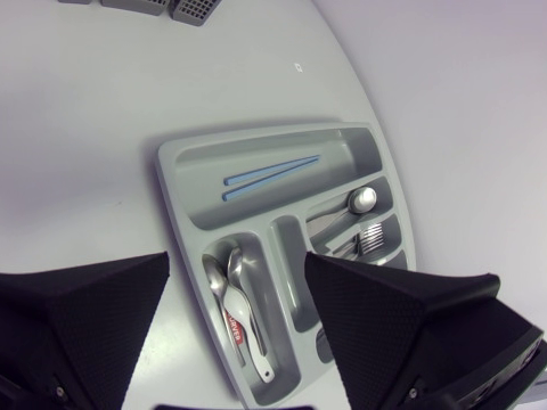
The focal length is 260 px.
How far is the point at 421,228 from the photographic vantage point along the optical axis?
61.1 cm

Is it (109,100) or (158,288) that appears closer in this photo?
(158,288)

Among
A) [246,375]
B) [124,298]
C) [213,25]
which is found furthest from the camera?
[213,25]

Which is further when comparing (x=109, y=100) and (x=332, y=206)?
(x=332, y=206)

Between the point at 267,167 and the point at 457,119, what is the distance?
48.7 cm

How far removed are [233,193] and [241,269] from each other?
78 mm

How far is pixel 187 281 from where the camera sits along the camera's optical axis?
0.721ft

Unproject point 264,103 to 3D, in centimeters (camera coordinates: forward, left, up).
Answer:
(33.4, 0.9, 13.8)

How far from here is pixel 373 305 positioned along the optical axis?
65 mm

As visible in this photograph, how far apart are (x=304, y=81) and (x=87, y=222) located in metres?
0.394

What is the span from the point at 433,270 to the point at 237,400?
619 millimetres

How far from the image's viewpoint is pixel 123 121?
204 millimetres

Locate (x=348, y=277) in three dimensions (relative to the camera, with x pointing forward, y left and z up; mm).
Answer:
(77, -24, -23)

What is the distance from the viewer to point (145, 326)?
0.265 ft

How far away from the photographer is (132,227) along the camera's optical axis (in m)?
0.196

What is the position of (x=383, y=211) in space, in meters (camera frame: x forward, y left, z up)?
(0.399, -0.181, -0.012)

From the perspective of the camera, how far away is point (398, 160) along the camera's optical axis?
60.5 cm

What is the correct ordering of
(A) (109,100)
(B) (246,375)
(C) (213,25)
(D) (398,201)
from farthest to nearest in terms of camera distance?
1. (D) (398,201)
2. (C) (213,25)
3. (B) (246,375)
4. (A) (109,100)

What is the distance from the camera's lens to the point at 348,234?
35.4 centimetres

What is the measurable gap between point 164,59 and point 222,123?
104mm

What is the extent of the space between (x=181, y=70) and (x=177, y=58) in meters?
0.018

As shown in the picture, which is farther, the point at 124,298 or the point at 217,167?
the point at 217,167

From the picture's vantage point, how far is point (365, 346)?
0.067 meters
